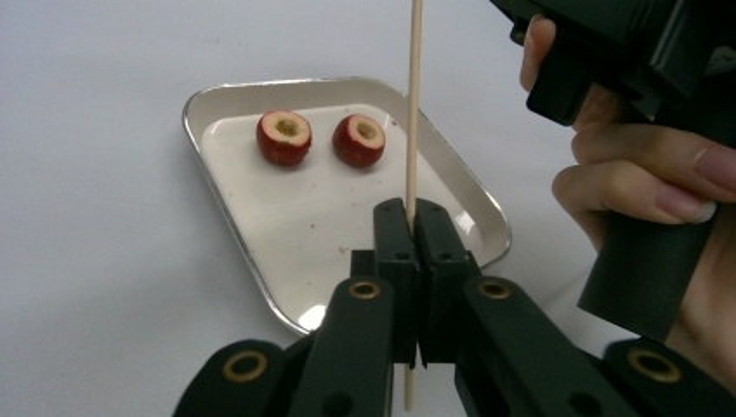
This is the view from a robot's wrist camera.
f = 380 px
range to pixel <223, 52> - 0.248 m
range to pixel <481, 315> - 0.061 m
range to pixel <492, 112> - 0.340 m
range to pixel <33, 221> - 0.146 m
